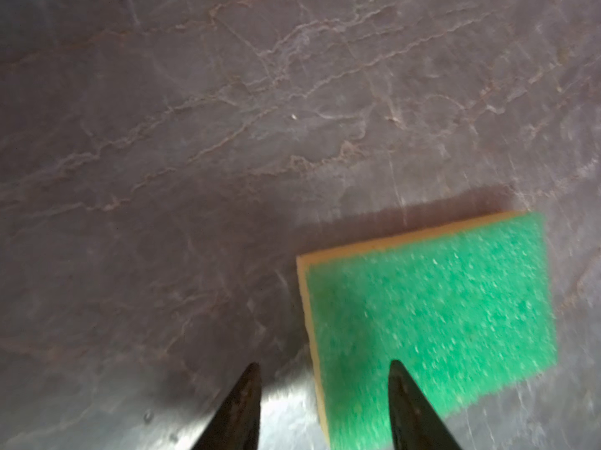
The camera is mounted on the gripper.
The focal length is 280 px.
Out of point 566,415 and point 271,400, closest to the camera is point 271,400.
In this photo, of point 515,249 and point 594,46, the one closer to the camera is point 515,249.
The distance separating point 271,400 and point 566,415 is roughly 18 cm.
